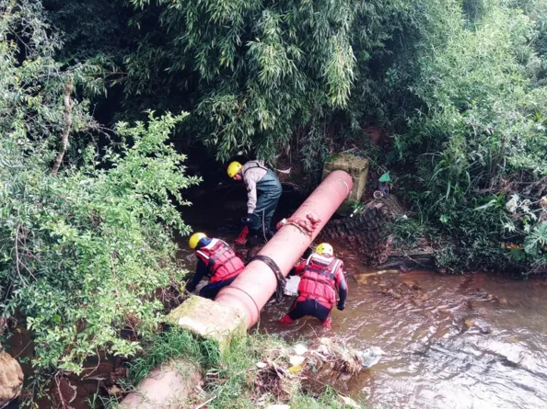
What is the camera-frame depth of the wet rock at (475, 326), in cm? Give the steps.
Edge pixels: (463, 323), (491, 329)
True size across the line of sight ≈ 35.9 cm
Size in pixels = sqrt((491 - 463)^2 + (329 - 323)^2) = 29 px
Focal length ≈ 510 px
Distance from the camera = focal length * true size / size in pixels = 510 * 35.9 / 29 = 631.3 cm
